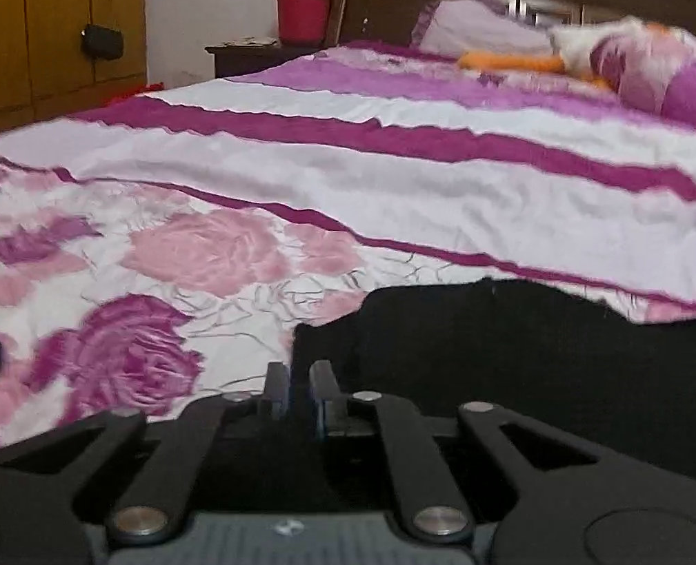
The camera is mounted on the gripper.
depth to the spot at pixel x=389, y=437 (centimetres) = 9
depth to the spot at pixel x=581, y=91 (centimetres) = 112
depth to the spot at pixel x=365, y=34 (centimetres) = 187
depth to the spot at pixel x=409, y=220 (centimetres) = 40
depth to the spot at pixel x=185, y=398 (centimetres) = 21
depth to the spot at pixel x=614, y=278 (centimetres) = 33
